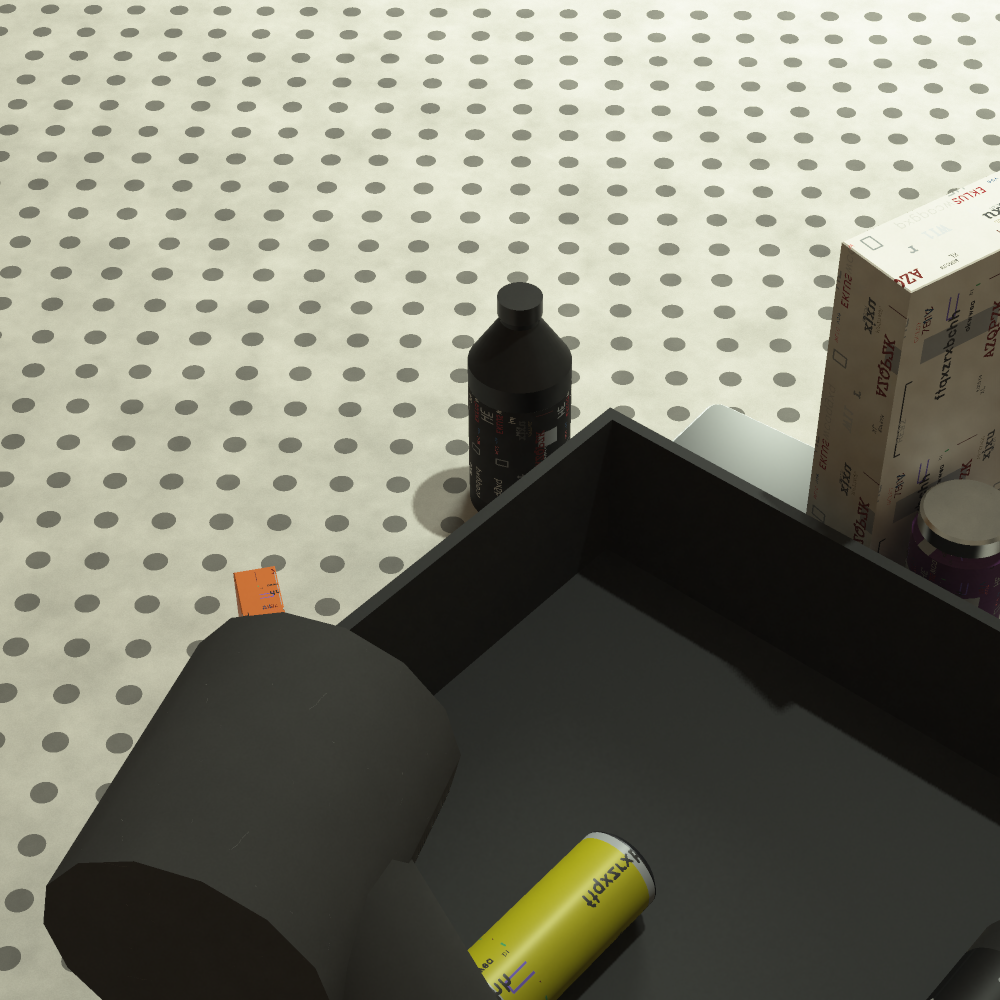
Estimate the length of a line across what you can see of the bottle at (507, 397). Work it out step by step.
True size ≈ 6.8 cm
Endpoints: (468, 397), (570, 397)
Size in pixels = 570 − 468 = 102 px
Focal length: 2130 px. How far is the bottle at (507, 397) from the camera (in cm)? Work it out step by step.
Distance from the camera = focal length × true size / size in pixels = 2130 × 6.8 / 102 = 142.0 cm
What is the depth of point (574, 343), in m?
1.622
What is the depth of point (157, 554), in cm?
145.7
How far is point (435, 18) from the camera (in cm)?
196.9
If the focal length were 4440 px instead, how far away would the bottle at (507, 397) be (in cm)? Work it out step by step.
Distance from the camera = focal length × true size / size in pixels = 4440 × 6.8 / 102 = 296.0 cm
